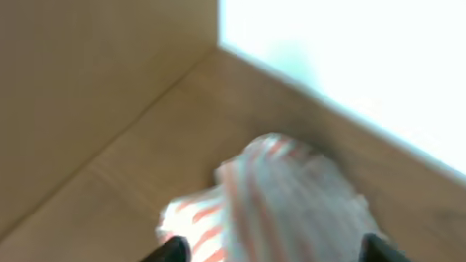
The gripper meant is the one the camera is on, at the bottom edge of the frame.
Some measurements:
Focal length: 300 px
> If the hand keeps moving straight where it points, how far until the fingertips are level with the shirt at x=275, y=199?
9.9 in
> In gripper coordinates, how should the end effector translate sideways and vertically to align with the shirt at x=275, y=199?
right 0.4 in; down 6.5 in
